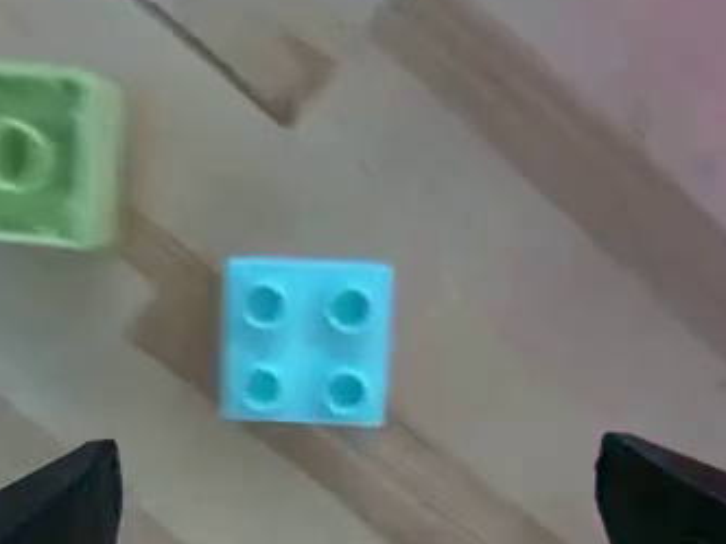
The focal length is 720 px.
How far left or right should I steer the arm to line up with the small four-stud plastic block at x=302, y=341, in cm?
1.2 cm to the left
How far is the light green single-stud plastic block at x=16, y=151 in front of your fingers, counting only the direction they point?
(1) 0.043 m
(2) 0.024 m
1
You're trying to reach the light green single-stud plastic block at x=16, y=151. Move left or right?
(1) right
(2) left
2
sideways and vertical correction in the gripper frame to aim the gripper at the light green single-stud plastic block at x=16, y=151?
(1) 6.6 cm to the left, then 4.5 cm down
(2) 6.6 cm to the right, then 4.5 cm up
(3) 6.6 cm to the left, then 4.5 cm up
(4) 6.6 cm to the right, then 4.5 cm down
3
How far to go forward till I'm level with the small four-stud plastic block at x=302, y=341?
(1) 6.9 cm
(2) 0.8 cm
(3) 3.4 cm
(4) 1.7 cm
3
